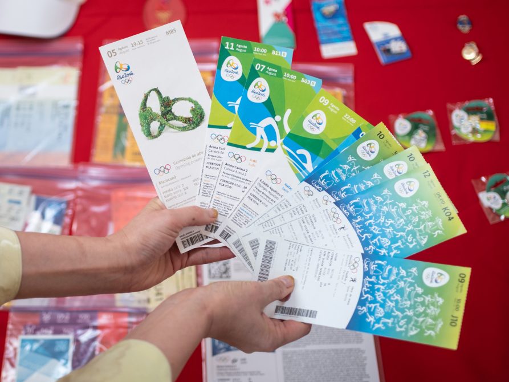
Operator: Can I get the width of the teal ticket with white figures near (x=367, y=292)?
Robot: Just about 0.070 metres.
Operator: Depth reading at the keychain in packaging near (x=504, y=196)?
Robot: It's about 0.679 metres away.
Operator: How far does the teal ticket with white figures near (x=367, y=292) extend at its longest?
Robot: I'd guess 0.190 metres.
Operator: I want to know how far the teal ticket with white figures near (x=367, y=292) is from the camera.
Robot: Depth: 0.505 metres.
